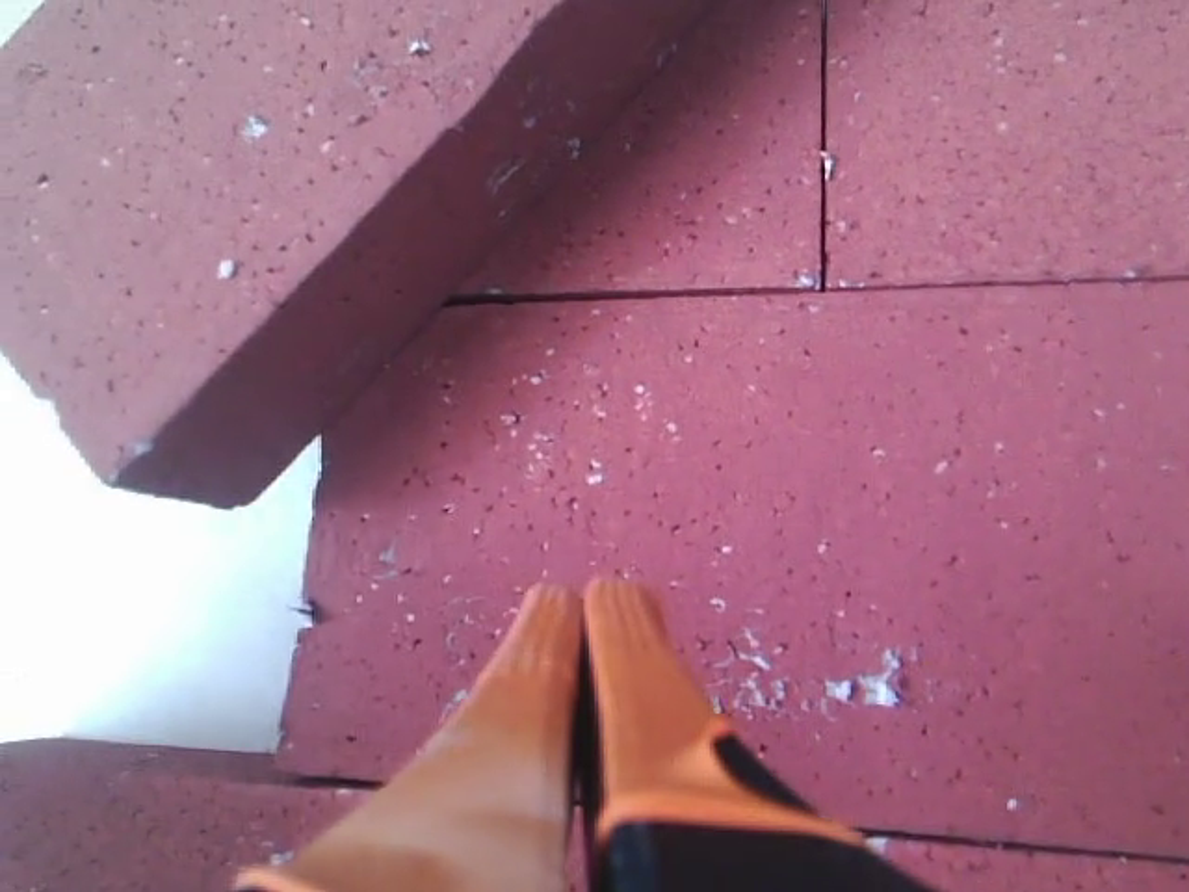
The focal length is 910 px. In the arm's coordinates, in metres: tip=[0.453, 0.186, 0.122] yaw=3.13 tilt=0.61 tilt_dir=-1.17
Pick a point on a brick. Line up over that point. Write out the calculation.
Brick: at (253, 190)
Going straight down, the gripper lands at: (690, 625)
Gap right in the picture ≈ -0.092 m
Gap up in the picture ≈ 0.096 m
Picture right, in the arm's axes = (cos(yaw), sin(yaw)) = (cos(3.13), sin(3.13)) = (-1.000, 0.012)
Picture up, in the arm's axes = (-sin(yaw), cos(yaw)) = (-0.012, -1.000)
Move = gap right · picture right + gap up · picture up = -0.092 · (-1.000, 0.012) + 0.096 · (-0.012, -1.000) = (0.091, -0.097) m
Target = tip + move = (0.453, 0.186) + (0.091, -0.097) = (0.544, 0.089) m
Distance to move = √(0.091² + (-0.097)²) = 0.133 m
Lined up already (within 0.02 m)? 0.133 ≥ 0.02, so no
